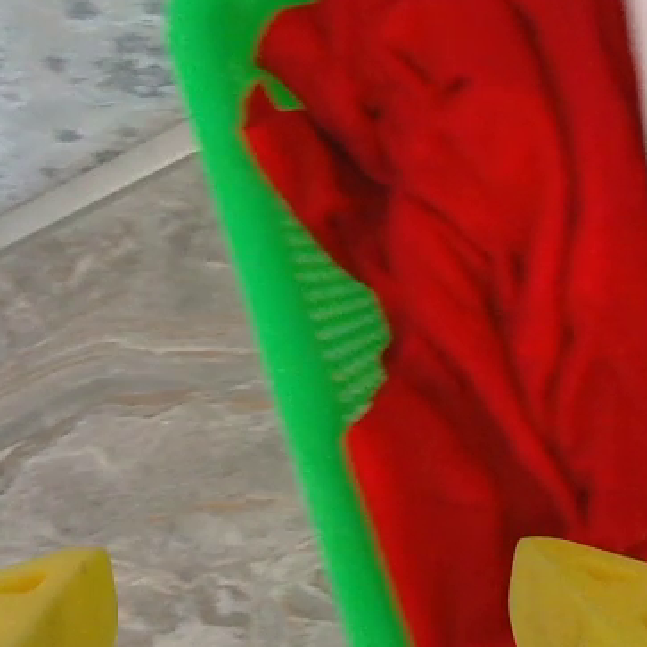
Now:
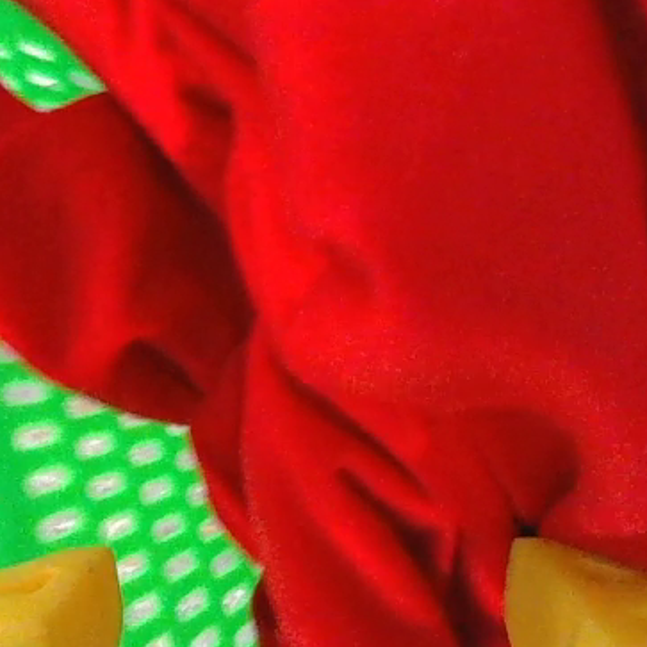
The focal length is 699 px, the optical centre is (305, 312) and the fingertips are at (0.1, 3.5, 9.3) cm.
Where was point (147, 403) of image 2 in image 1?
[334, 241]
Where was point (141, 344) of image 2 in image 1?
[335, 219]
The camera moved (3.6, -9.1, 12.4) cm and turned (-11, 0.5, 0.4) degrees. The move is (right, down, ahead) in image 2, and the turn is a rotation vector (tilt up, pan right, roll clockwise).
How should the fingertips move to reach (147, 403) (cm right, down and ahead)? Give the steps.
Same point in image 1: (334, 241)
Lens distortion: small
Without the rotation = (334, 241) rotated by (11, -0.5, -0.4) degrees = (328, 101)
Disparity in y = 101 − 403 = -302 px
Pixels from centre = 101 − 312 = -211 px
Depth = (focal length × move down − pixels from centre × move ahead) ÷ disparity = (699 × (-9.1) − (-211) × 12.4) ÷ (-302) = (-6360.9 − (-2616.4)) ÷ (-302) = -3744.5 ÷ (-302) = 12.4 cm
Right of the camera = (x − centre x) × depth ÷ focal length = (147 − 305) × 12.4 ÷ 699 = -2.8 cm
Down from the camera = (y − centre y) × depth ÷ focal length = (403 − 312) × 12.4 ÷ 699 = 1.6 cm
From the fingertips = (right, down, depth) − fingertips = (-2.8, 1.6, 12.4) − (0.1, 3.5, 9.3) = (-2.9, -1.9, 3.1) cm
Is that point where the fingertips would close? no
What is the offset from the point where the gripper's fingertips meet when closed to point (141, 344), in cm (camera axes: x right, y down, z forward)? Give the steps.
Same point in image 1: (335, 219)
Lens distortion: small
Without the rotation = (335, 219) rotated by (11, -0.5, -0.4) degrees = (329, 77)
Disparity in y = 77 − 344 = -267 px
Pixels from centre = 77 − 312 = -235 px
Depth = (focal length × move down − pixels from centre × move ahead) ÷ disparity = (699 × (-9.1) − (-235) × 12.4) ÷ (-267) = (-6360.9 − (-2914)) ÷ (-267) = -3446.9 ÷ (-267) = 12.9 cm
Right of the camera = (x − centre x) × depth ÷ focal length = (141 − 305) × 12.9 ÷ 699 = -3.0 cm
Down from the camera = (y − centre y) × depth ÷ focal length = (344 − 312) × 12.9 ÷ 699 = 0.6 cm
From the fingertips = (right, down, depth) − fingertips = (-3.0, 0.6, 12.9) − (0.1, 3.5, 9.3) = (-3.1, -2.9, 3.6) cm
Is that point where the fingertips would close? no
